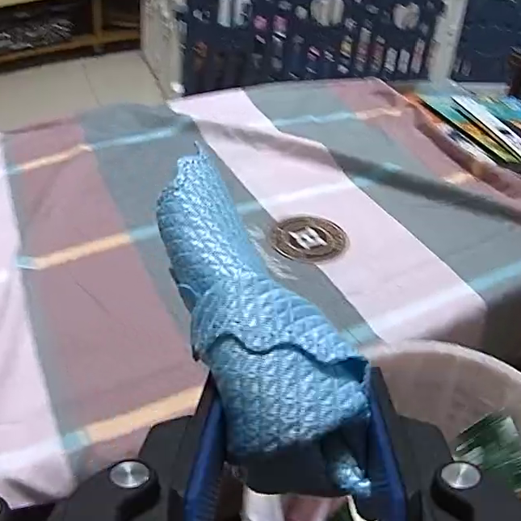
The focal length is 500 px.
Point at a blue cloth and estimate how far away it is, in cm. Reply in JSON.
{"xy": [292, 383], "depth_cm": 10.3}
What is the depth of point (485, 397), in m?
0.415
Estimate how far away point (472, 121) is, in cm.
76.1
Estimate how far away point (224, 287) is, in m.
0.121
